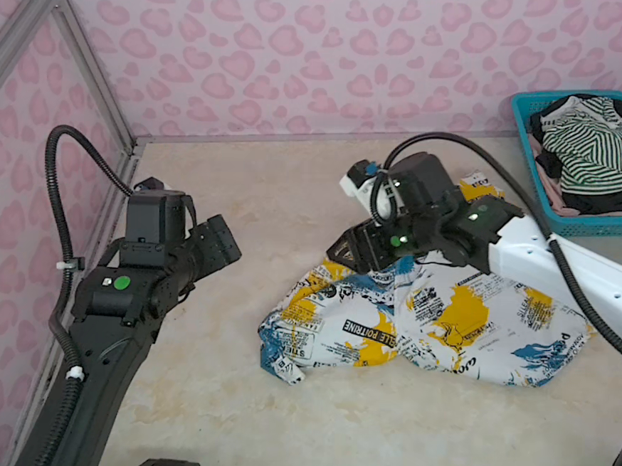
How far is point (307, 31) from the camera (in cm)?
106.1
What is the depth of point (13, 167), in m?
0.89
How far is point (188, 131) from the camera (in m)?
1.26
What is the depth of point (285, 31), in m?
1.06
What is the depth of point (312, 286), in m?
0.94
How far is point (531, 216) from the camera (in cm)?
59.1
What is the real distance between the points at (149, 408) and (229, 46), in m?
0.68
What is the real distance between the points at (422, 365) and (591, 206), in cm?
42.2
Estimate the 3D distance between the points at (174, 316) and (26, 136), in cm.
40.6
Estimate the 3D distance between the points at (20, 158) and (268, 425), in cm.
61.1
